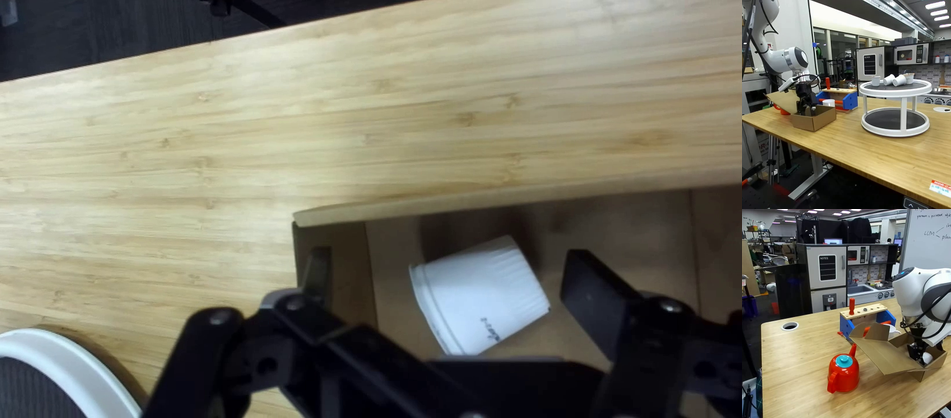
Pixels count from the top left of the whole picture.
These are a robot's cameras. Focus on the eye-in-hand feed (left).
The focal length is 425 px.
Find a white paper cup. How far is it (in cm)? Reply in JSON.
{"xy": [481, 298], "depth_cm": 16.9}
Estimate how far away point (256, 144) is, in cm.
25.5
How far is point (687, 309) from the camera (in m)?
0.11
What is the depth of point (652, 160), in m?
0.18
